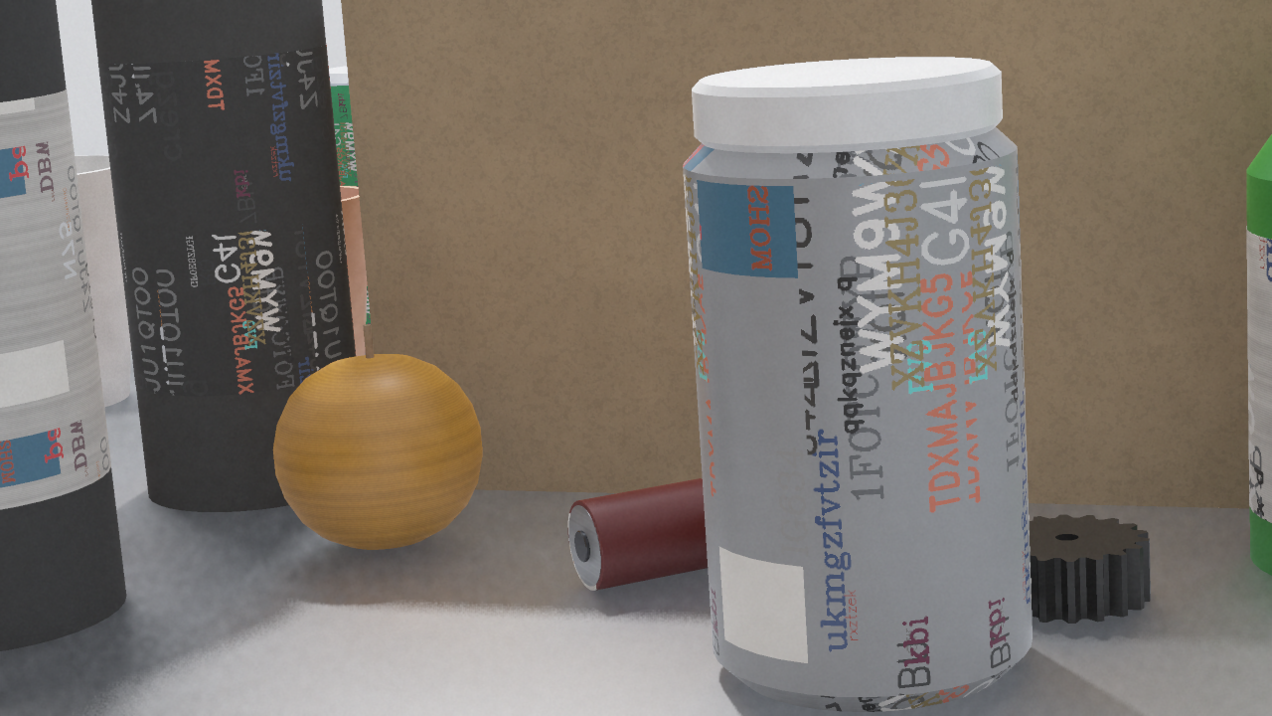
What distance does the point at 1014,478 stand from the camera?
531mm

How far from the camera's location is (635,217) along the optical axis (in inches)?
28.06

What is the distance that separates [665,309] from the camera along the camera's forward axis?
2.351 ft

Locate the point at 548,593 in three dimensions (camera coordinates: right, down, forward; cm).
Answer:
(-2.5, 6.7, 63.6)

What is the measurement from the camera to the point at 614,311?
28.43 inches

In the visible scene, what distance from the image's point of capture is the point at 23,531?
2.017 ft

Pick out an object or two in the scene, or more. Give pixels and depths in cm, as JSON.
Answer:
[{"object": "jar", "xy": [861, 379], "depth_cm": 50.7}]

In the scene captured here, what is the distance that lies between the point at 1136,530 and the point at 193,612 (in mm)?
267

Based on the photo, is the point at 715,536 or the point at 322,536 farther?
the point at 322,536

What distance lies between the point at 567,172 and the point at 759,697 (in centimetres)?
23.0

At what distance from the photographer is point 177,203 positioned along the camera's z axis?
72.5 cm

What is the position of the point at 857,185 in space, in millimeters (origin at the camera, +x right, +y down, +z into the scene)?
(49, -38, 497)

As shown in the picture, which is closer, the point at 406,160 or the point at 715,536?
the point at 715,536

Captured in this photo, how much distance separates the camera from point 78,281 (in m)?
0.626

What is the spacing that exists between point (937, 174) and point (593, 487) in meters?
0.265

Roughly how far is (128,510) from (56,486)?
0.450 feet

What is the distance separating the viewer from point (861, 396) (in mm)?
507

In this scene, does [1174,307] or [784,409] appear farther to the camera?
[1174,307]
